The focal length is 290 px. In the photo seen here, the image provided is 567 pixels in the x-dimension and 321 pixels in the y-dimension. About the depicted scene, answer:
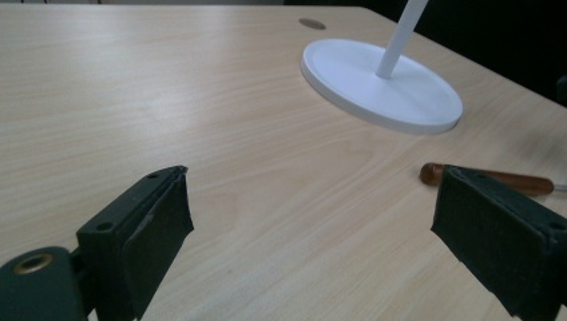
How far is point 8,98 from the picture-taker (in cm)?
21.6

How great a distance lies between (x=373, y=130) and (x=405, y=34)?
0.421ft

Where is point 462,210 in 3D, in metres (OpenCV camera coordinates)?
(0.051, 0.014, 0.083)

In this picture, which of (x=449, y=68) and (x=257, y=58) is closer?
(x=257, y=58)

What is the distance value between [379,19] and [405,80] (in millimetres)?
315

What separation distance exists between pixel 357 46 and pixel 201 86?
0.255 meters

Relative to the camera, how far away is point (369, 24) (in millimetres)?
568

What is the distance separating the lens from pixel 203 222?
177mm

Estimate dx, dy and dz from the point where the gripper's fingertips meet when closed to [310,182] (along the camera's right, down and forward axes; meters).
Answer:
(0.011, 0.009, 0.107)

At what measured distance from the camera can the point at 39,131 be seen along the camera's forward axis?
199 mm

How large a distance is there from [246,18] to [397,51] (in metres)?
0.236

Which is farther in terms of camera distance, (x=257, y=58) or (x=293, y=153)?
(x=257, y=58)

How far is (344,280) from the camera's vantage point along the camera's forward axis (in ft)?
0.555

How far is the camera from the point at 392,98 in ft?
1.077

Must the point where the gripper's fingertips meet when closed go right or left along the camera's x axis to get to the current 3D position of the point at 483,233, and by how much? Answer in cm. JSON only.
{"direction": "right", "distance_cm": 4.3}

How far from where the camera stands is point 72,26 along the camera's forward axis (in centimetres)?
31.3

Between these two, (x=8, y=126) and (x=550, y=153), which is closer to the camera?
(x=8, y=126)

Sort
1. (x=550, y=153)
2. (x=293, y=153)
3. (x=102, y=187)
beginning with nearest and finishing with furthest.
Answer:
1. (x=102, y=187)
2. (x=293, y=153)
3. (x=550, y=153)

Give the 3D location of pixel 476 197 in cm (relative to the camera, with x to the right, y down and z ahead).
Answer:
(5.2, 1.0, 7.7)

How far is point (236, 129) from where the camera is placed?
0.247 meters

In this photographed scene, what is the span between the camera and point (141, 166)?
19.7 cm

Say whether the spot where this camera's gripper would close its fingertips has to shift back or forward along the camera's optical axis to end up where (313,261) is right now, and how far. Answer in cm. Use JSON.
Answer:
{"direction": "forward", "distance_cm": 6.0}

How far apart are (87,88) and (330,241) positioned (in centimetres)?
23.3

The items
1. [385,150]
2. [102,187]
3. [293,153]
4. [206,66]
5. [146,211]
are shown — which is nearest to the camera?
[146,211]

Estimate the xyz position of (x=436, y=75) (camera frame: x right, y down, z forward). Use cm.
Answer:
(21.6, -12.0, 40.8)

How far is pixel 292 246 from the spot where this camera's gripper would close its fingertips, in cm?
7.9

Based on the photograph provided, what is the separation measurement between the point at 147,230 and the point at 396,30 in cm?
35.0
